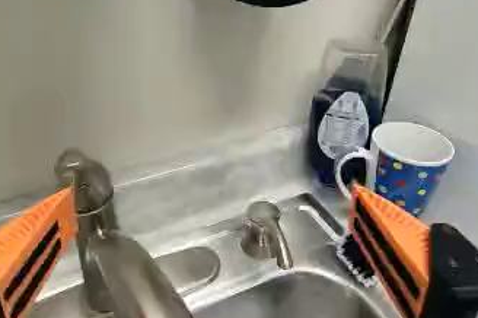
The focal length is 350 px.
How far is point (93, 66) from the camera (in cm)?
37.5
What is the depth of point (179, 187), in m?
0.477
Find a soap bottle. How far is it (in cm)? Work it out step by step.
Position in the image: (346, 114)
Opposite edges: (311, 110), (381, 119)
Apparent size = √((381 − 311)² + (119 − 110)²) = 71 px
True size ≈ 9.0 cm
Distance from the camera = focal length × true size / apparent size = 350 × 9.0 / 71 = 44.4 cm
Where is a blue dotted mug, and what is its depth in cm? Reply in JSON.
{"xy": [410, 155], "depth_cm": 41.3}
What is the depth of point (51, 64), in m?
0.357
